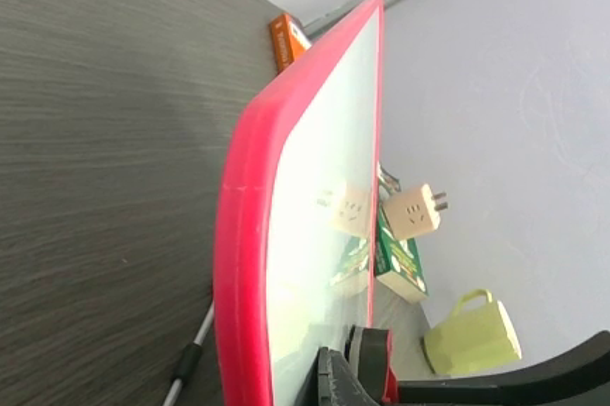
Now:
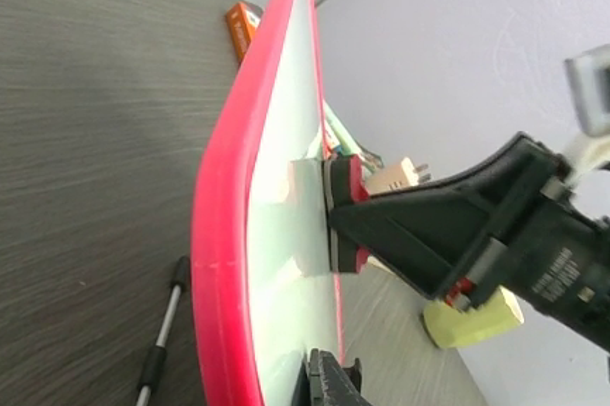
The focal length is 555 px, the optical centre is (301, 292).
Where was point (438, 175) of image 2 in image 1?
[454, 208]
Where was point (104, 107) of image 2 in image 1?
[157, 96]
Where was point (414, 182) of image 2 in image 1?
[431, 209]
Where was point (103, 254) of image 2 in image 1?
[145, 236]
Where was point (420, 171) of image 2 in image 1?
[438, 198]
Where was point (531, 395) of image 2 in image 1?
out of view
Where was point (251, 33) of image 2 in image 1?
[293, 43]
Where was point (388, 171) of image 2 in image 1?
[406, 194]
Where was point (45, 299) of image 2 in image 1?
[91, 271]
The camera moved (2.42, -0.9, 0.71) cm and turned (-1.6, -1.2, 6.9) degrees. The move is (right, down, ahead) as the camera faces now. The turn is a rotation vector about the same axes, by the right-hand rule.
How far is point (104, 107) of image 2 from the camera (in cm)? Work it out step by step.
Match in image 1: (157, 96)
Lens distortion: small
Corrected for the turn = (157, 96) rotated by (1.6, 1.2, -6.9) degrees = (144, 98)
Disparity in x = 144 - 104 = 40 px
Pixels from centre = 144 - 301 = -157 px
Depth = (focal length * move right - pixels from centre * move ahead) / disparity = (555 * 2.42 - (-157) * 0.71) / 40 = (1343.1 - (-111.47)) / 40 = 1454.57 / 40 = 36.4 cm
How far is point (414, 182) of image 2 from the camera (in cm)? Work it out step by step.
Match in image 1: (431, 209)
Lens distortion: small
Corrected for the turn = (431, 209) rotated by (1.6, 1.2, -6.9) degrees = (432, 177)
Disparity in x = 432 - 414 = 18 px
Pixels from centre = 432 - 301 = 131 px
Depth = (focal length * move right - pixels from centre * move ahead) / disparity = (555 * 2.42 - 131 * 0.71) / 18 = (1343.1 - 93.01) / 18 = 1250.09 / 18 = 69.4 cm
